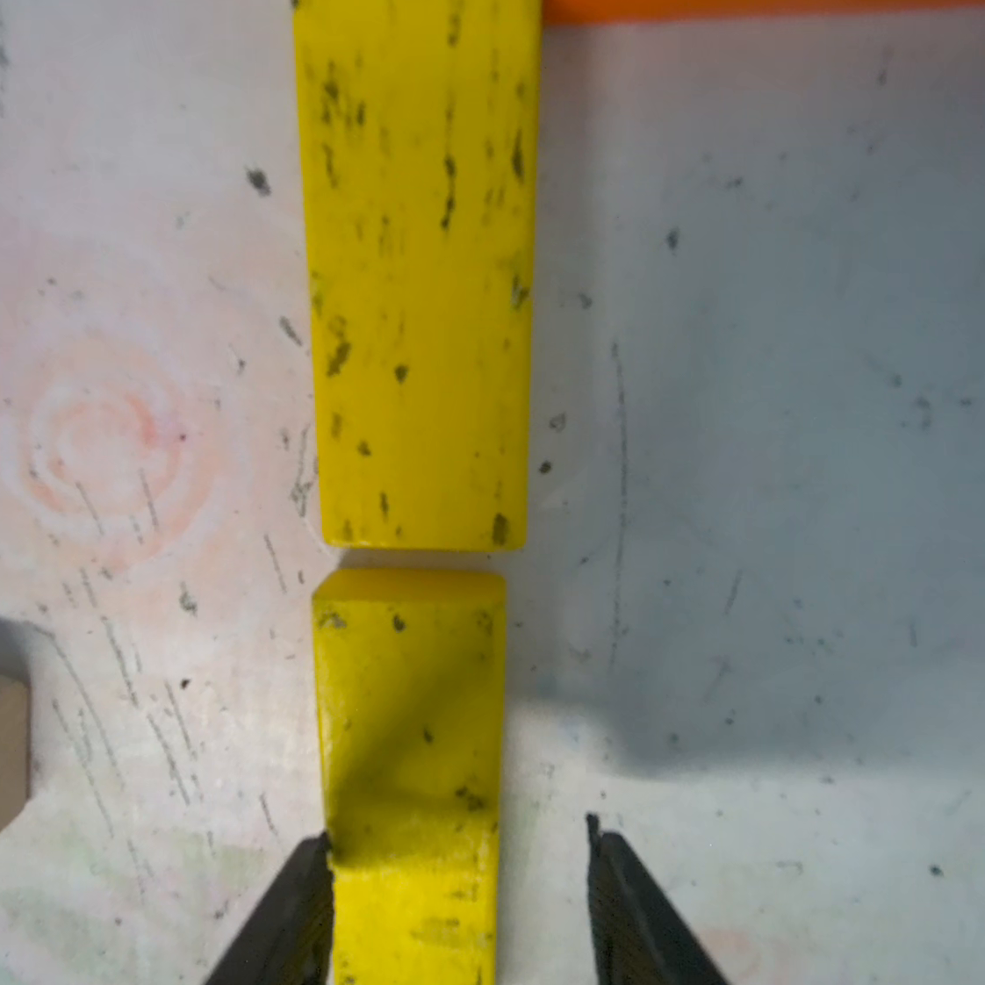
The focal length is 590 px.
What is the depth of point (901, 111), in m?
0.077
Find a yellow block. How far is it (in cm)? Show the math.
Pixel: (417, 56)
Opposite edges: (309, 264), (532, 264)
Apparent size = 532 - 309 = 223 px
Actual size ~ 2.8 cm
Depth = focal length * actual size / apparent size = 590 * 2.8 / 223 = 7.4 cm
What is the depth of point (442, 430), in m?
0.080
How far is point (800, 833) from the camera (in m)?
0.106
